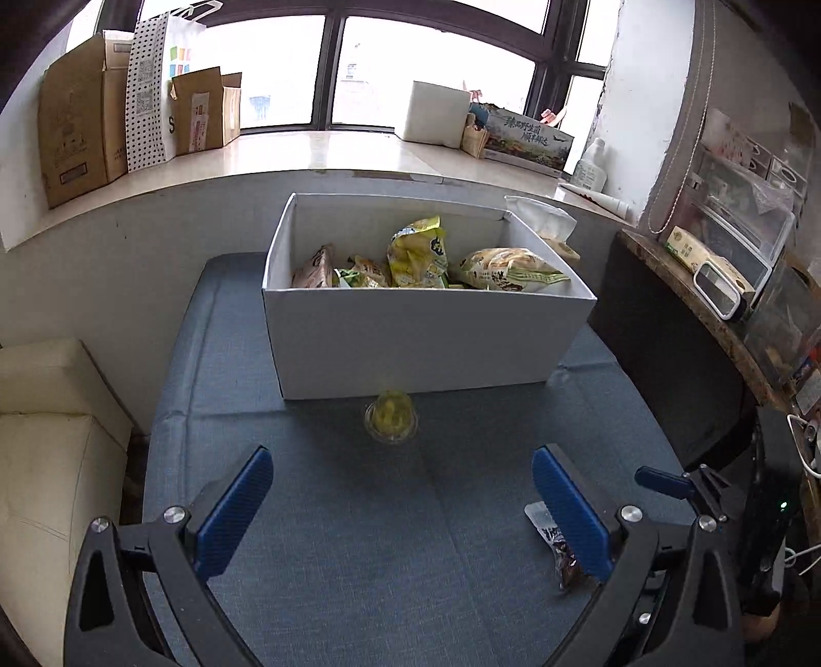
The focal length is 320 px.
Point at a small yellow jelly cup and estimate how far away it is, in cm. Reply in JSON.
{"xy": [391, 421], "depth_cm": 24.9}
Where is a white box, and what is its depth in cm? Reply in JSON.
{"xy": [425, 338], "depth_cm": 24.7}
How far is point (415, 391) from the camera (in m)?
0.298
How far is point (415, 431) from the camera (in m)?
0.272
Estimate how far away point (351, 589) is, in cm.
17.2
